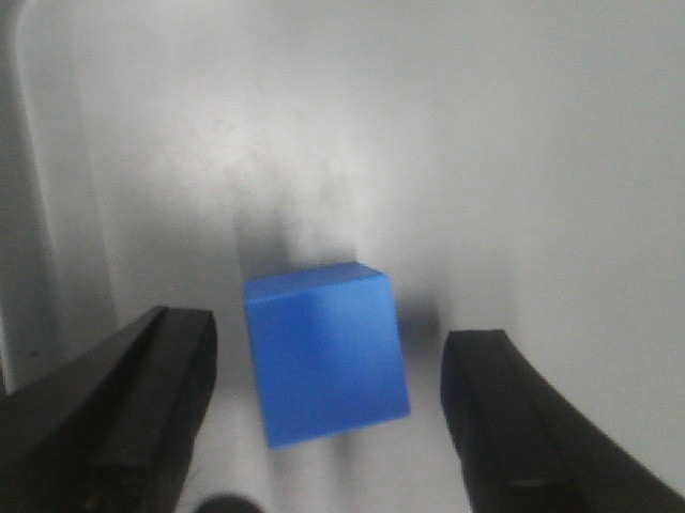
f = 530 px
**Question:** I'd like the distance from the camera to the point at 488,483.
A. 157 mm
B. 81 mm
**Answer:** B

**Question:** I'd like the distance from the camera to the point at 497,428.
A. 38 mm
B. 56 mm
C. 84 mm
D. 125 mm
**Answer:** C

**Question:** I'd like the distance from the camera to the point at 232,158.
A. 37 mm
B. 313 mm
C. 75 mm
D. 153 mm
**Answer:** D

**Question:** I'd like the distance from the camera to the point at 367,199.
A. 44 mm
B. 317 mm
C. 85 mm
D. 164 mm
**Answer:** D

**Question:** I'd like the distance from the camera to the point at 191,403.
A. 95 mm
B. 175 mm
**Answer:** A

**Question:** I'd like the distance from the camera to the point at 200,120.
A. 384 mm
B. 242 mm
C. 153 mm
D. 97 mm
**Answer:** C

